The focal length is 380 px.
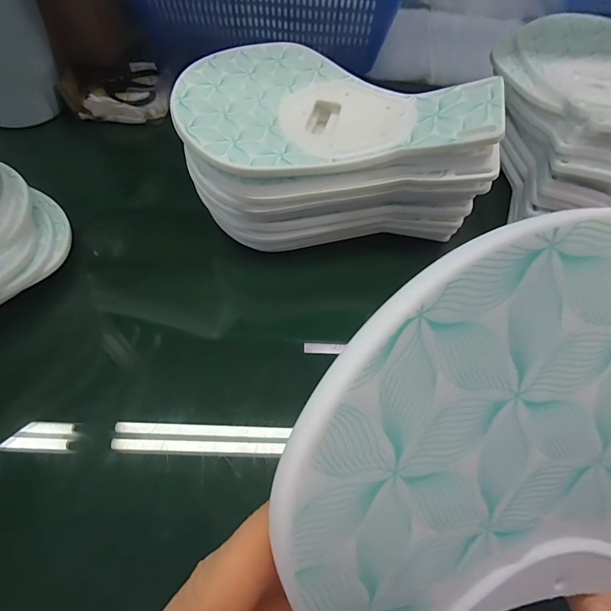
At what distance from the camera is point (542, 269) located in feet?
0.292

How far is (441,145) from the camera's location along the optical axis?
0.277 metres

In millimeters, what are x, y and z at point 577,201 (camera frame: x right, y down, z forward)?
(247, -95, 342)

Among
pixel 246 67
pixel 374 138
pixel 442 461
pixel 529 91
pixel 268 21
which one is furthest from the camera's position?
pixel 268 21

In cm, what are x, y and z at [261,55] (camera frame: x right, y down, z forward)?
(-4.1, -23.3, 35.1)

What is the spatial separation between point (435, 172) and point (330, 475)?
0.944 ft

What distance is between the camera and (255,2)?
18.91 inches

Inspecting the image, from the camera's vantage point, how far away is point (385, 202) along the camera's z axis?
0.340m

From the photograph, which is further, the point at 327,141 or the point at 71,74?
the point at 71,74

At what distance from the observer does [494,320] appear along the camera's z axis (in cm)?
8.9

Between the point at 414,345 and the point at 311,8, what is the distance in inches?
21.75

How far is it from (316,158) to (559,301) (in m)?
0.229

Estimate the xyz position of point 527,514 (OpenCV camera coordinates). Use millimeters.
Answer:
(61, 57, 103)

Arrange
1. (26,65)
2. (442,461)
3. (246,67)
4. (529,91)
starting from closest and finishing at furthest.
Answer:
(442,461)
(246,67)
(529,91)
(26,65)

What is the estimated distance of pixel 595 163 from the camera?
31.4 cm

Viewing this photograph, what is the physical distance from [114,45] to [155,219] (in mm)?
320

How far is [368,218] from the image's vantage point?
1.201 ft

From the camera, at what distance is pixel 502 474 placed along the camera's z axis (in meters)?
0.098

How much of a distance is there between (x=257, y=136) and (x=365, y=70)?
1.155ft

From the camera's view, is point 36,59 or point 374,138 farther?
point 36,59

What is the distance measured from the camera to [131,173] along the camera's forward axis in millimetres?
613

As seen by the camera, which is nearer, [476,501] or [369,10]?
[476,501]

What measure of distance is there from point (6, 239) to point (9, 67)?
0.253 m
